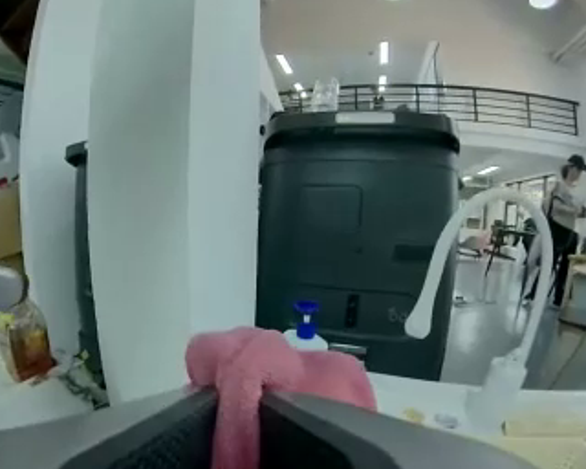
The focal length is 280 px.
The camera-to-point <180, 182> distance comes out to 320 mm.
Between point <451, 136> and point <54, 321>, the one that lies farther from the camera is point <54, 321>.
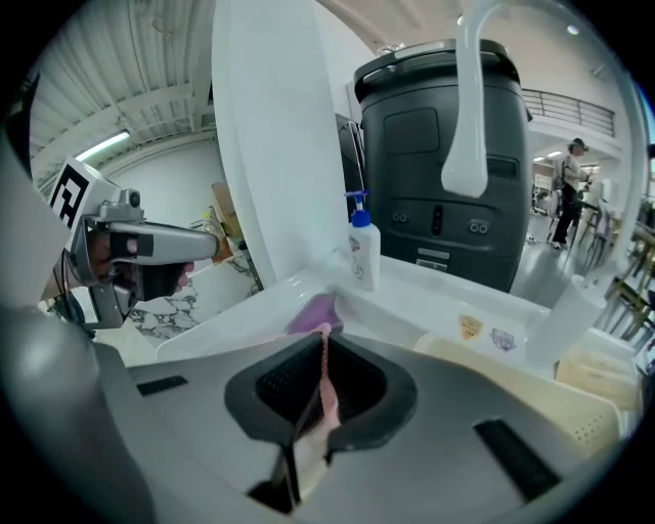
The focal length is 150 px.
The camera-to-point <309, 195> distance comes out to 317 mm.
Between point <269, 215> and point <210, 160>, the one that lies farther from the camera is point <210, 160>.
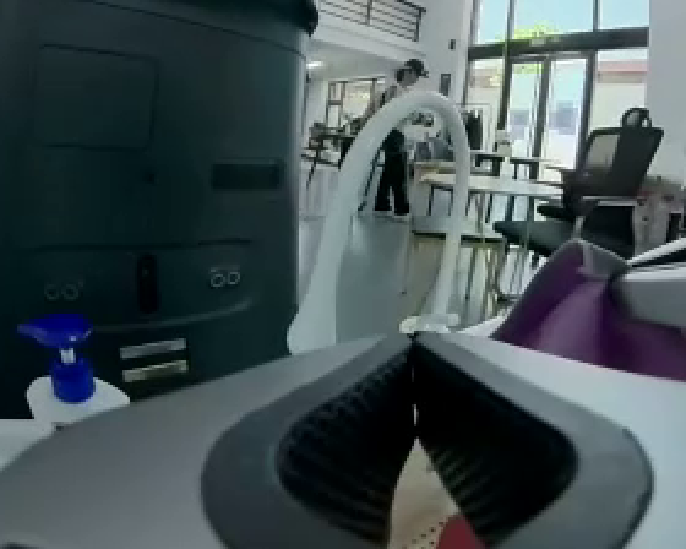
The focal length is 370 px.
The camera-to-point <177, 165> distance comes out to 483 mm.
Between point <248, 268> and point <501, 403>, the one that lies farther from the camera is point <248, 268>.
